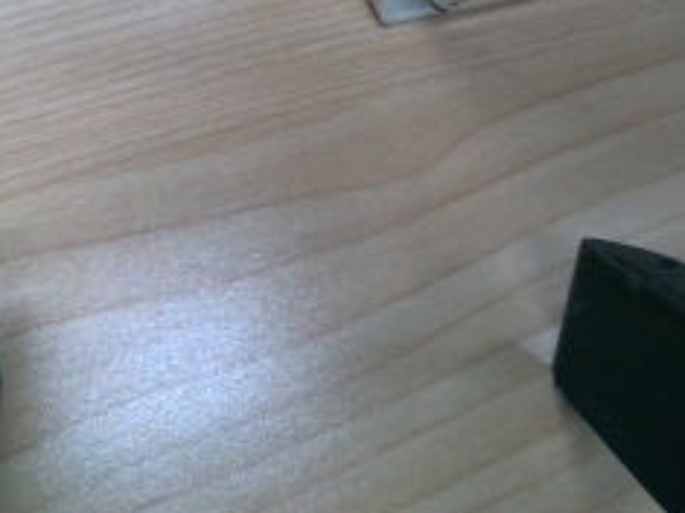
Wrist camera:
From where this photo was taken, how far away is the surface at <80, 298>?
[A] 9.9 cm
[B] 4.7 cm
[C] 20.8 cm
A
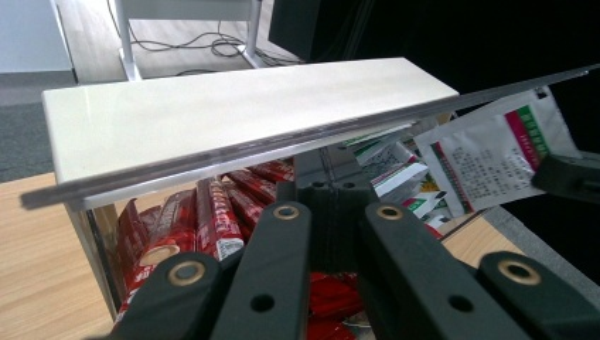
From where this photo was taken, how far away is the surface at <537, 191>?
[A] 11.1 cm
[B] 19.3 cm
B
